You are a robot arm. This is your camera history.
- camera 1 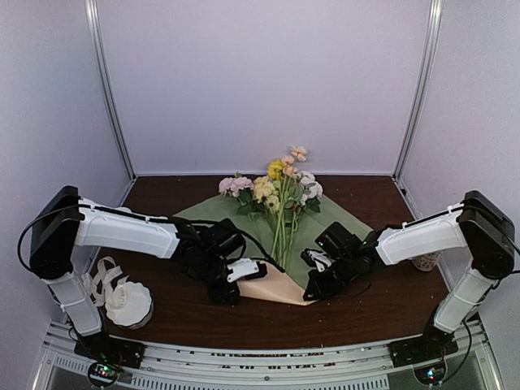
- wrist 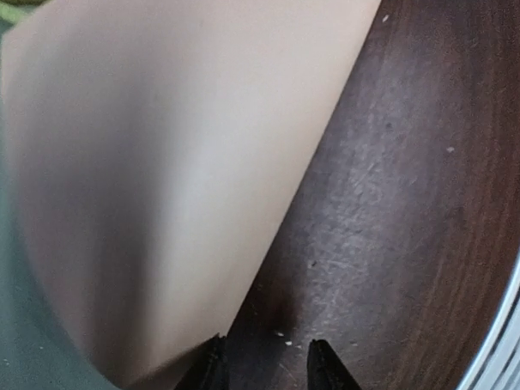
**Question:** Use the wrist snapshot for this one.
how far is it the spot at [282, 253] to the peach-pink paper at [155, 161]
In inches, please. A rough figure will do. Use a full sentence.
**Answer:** The direct distance between the spot at [282, 253] and the peach-pink paper at [155, 161] works out to 2 inches.

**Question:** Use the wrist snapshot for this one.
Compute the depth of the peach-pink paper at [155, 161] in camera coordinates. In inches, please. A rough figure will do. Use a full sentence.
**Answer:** The peach-pink paper at [155, 161] sits 3 inches from the camera.

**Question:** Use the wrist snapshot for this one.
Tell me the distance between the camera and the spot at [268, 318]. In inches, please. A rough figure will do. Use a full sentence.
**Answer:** The spot at [268, 318] has a depth from the camera of 4 inches.

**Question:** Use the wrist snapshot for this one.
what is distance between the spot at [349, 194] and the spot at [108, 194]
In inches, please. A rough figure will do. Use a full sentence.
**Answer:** The spot at [349, 194] and the spot at [108, 194] sit about 3 inches from each other.

